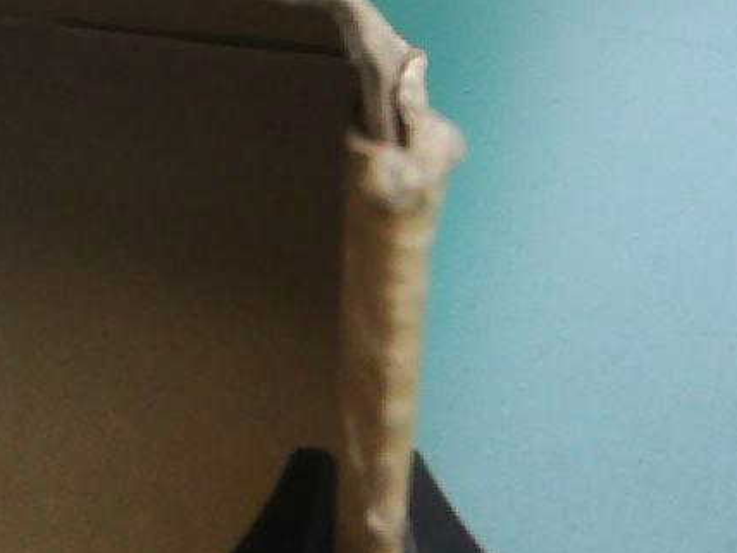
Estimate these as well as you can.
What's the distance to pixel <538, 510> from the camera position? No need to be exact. The camera is 25 cm from pixel <538, 510>.
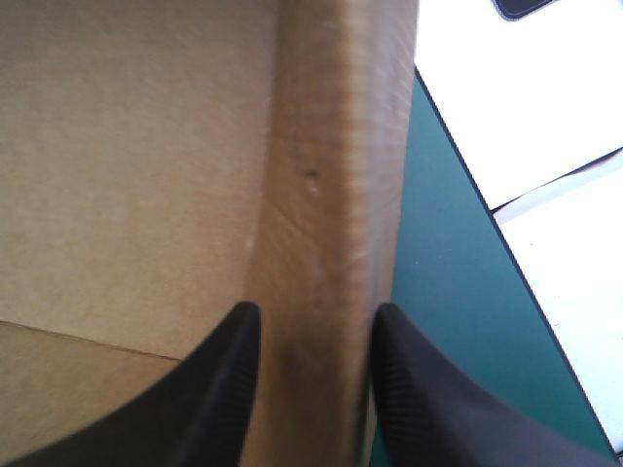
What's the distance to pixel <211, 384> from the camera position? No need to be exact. The camera is 8 cm from pixel <211, 384>.
